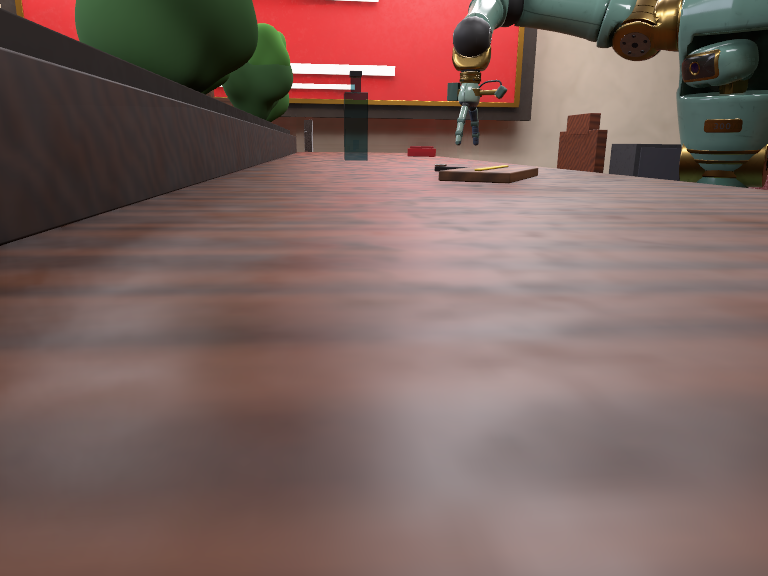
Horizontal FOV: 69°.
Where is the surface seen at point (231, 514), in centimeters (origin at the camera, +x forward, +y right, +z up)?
(7.3, -2.0, -3.0)

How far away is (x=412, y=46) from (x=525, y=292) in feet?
16.637

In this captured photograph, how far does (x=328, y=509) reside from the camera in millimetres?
74

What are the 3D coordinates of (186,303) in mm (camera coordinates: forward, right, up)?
(169, -60, -5)

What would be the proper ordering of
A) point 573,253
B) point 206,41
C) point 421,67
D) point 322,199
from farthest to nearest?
point 421,67 > point 206,41 > point 322,199 > point 573,253

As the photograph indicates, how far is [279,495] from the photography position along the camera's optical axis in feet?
0.254

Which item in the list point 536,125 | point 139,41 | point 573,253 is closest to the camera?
point 573,253

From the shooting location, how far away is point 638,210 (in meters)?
0.435

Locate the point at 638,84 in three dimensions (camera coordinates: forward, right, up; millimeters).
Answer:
(5508, 2519, 2014)

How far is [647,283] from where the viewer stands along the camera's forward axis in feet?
0.658

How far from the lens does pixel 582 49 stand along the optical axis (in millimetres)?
5368

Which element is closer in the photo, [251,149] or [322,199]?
[322,199]

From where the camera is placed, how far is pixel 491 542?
0.225 ft

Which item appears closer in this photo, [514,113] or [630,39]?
[630,39]

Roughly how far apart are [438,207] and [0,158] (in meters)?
0.286

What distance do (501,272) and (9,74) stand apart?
24.9 centimetres

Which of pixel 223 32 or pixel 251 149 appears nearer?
pixel 223 32

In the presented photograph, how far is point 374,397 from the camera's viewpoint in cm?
10.8

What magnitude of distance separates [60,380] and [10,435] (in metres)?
0.023

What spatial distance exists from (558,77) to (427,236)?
18.844 feet

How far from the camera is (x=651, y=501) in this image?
0.077 metres

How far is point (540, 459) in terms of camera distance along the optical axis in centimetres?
8.7

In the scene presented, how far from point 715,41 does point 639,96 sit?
199.50 inches
